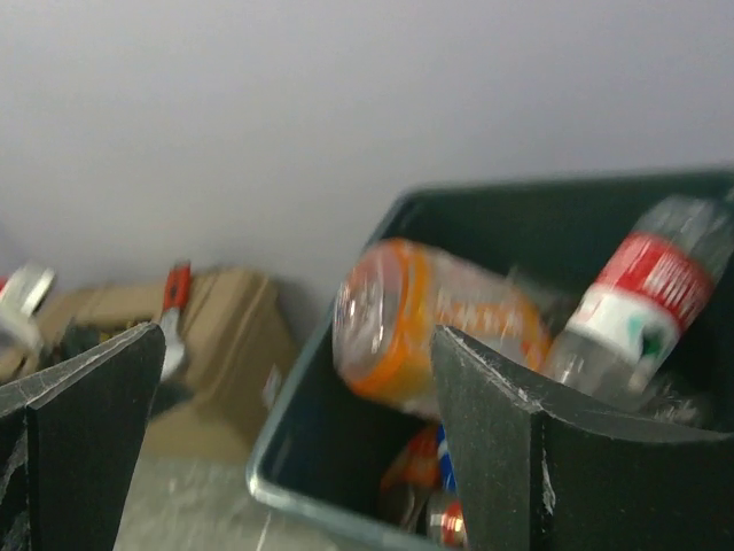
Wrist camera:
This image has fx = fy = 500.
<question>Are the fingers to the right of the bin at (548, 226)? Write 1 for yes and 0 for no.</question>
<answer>0</answer>
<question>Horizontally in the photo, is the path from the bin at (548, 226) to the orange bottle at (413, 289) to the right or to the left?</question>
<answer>Left.</answer>
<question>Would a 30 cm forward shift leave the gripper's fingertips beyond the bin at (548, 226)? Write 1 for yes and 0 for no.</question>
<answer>1</answer>
